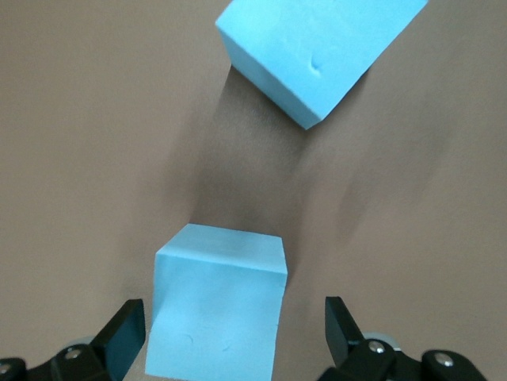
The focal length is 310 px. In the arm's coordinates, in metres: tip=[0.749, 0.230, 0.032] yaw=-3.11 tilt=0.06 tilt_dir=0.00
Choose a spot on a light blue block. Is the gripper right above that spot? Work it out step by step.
Light blue block: at (220, 278)
Going straight down, the gripper lands at: (235, 303)
Offset right in the image ≈ -0.002 m
Offset up in the image ≈ 0.025 m
Image right, in the arm's axes = (cos(yaw), sin(yaw)) = (cos(-3.11), sin(-3.11)) = (-1.000, -0.032)
Image up, in the arm's axes = (-sin(yaw), cos(yaw)) = (0.032, -1.000)
Move = offset right * image right + offset up * image up = -0.002 * (-1.000, -0.032) + 0.025 * (0.032, -1.000) = (0.003, -0.025) m
Goal = tip + move = (0.749, 0.230) + (0.003, -0.025) = (0.752, 0.205) m
Length of the move = sqrt(0.003^2 + (-0.025)^2) = 0.025 m
Lined up (within 0.02 m)? 0.025 >= 0.02, so no
